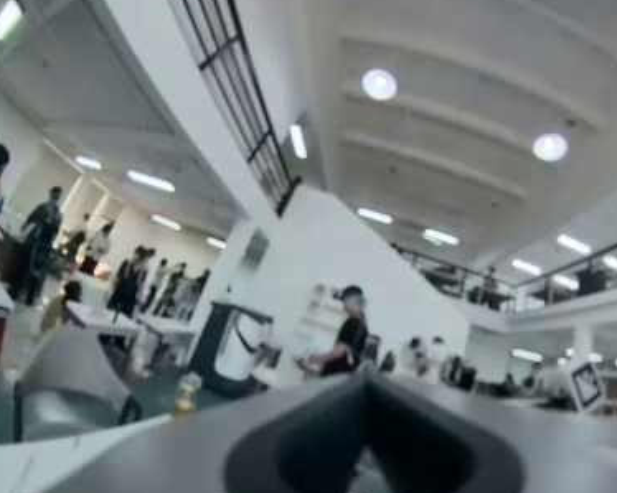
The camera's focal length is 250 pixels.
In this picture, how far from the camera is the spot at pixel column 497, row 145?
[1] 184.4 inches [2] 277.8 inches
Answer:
[1] 184.4 inches
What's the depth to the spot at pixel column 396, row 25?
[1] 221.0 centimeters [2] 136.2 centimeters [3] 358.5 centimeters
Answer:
[3] 358.5 centimeters
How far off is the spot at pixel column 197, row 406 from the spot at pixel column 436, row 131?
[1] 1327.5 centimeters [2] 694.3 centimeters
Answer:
[2] 694.3 centimeters
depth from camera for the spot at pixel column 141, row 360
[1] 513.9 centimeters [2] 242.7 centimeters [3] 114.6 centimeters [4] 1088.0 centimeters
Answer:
[2] 242.7 centimeters
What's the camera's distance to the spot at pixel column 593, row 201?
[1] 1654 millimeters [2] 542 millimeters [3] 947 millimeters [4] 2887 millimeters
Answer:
[4] 2887 millimeters
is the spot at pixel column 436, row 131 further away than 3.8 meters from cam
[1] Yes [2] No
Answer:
[1] Yes
